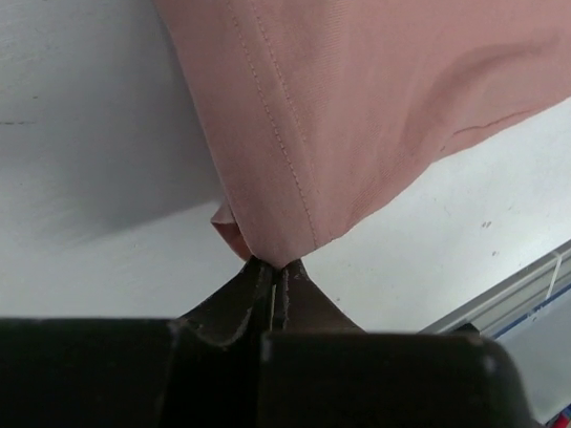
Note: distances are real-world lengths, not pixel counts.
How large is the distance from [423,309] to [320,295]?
23.6cm

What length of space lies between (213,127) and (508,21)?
0.148m

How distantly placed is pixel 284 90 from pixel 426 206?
14.7cm

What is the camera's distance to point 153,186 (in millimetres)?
153

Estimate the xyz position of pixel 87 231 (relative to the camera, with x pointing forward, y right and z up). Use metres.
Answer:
(0.151, -0.072, -0.006)

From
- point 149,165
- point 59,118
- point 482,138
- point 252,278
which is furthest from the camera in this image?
point 482,138

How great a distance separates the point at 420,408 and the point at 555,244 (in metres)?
0.394

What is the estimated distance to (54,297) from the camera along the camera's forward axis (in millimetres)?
159

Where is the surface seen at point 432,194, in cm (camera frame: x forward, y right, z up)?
(23.4, 8.5, 1.1)

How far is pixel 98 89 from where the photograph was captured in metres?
0.127

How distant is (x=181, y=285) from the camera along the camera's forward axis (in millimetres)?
185

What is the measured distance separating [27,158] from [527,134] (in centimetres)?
25.9

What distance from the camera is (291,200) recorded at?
123 mm

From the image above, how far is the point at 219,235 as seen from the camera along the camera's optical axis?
178mm

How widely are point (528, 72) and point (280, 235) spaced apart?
155 mm

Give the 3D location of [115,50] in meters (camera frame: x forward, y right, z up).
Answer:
(0.123, -0.051, 0.049)

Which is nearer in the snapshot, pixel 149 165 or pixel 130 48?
pixel 130 48

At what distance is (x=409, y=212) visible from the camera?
233 millimetres

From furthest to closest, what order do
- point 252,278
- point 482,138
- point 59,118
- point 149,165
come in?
point 482,138 → point 149,165 → point 59,118 → point 252,278

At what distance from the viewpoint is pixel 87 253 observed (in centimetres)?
15.6

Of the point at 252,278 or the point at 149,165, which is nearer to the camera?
the point at 252,278

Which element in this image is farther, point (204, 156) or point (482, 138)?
point (482, 138)

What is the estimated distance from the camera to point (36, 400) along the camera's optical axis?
31 millimetres
